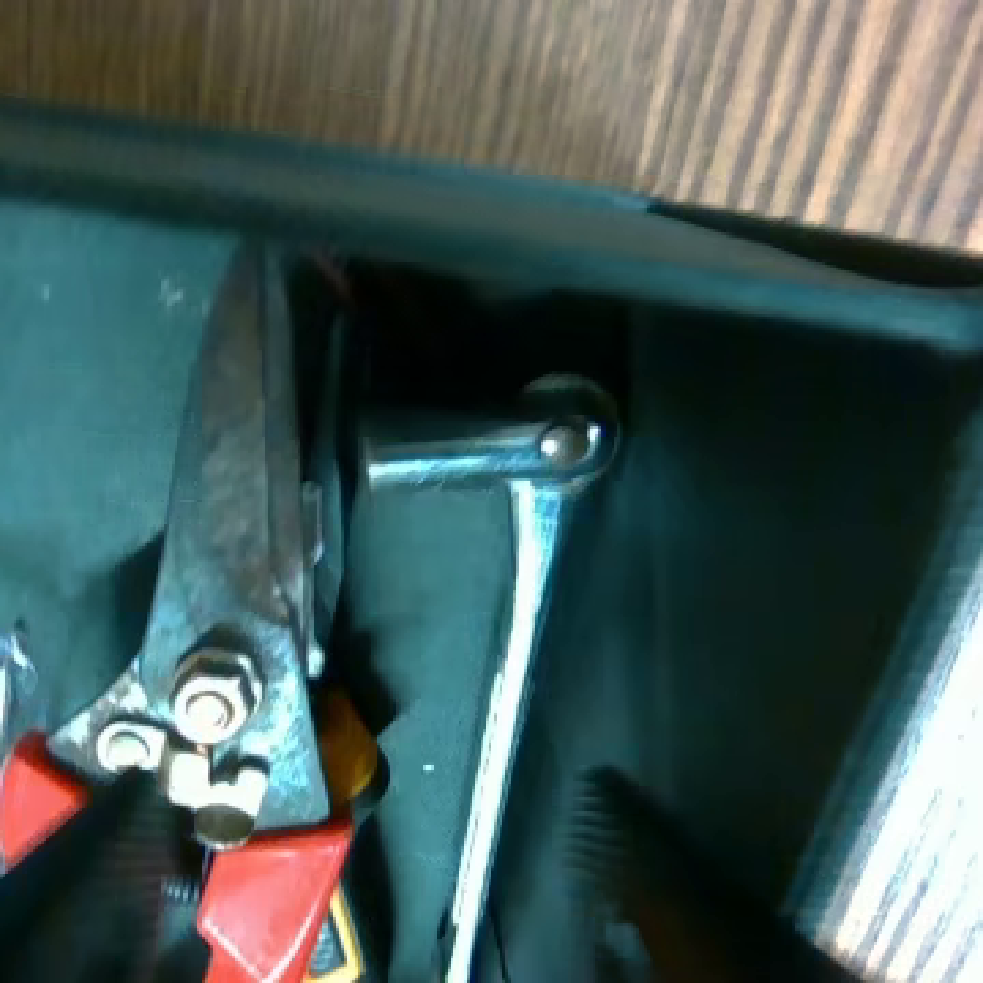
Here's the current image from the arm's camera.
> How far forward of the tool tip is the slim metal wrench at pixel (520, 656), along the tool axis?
The approach-axis offset between the TCP and the slim metal wrench at pixel (520, 656) is 4.6 cm.
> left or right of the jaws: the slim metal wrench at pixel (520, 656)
In this image, the slim metal wrench at pixel (520, 656) sits on the gripper's right.
